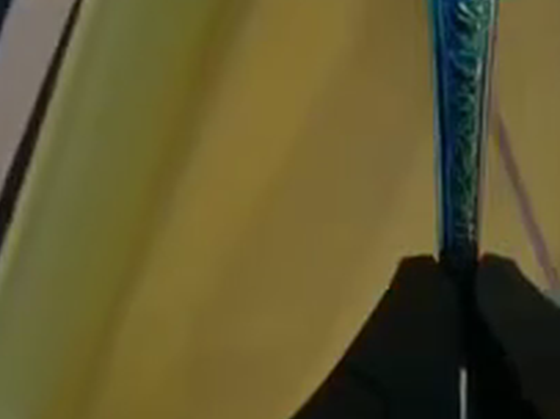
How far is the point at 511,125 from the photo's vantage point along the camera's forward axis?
0.212m

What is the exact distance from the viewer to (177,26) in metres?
0.212

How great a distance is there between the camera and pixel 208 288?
0.770ft

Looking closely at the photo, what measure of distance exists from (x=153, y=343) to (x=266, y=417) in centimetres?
3.5

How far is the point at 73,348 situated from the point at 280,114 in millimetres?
81

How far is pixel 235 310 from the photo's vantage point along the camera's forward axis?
0.234m

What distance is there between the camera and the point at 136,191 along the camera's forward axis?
0.230m

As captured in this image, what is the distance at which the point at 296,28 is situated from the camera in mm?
217

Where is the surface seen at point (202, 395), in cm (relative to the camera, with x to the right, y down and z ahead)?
(-1.9, 4.8, 24.1)

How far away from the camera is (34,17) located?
0.225 metres

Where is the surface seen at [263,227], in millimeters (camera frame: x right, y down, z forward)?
(-3, 4, 229)

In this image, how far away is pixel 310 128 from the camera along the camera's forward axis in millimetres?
221

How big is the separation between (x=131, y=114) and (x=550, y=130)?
0.100 m

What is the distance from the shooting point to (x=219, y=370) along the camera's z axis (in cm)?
23.9

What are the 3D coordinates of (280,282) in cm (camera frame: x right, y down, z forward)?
(0.1, 1.8, 23.1)
